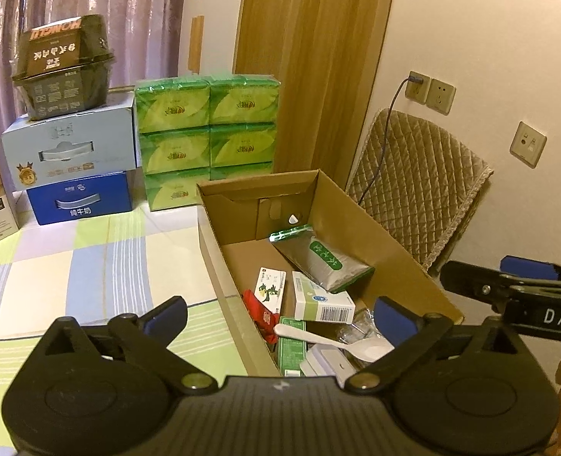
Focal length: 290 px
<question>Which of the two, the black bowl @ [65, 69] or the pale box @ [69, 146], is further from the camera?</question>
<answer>pale box</answer>
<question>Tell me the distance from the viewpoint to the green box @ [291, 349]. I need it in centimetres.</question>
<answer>29.5</answer>
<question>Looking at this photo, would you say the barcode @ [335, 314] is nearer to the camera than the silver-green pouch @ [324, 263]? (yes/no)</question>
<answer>yes</answer>
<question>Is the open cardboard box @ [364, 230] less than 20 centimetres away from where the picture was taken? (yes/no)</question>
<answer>no</answer>
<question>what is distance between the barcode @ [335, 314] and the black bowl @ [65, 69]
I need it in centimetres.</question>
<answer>55.4</answer>
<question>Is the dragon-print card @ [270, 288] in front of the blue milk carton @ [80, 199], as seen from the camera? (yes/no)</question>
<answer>yes</answer>
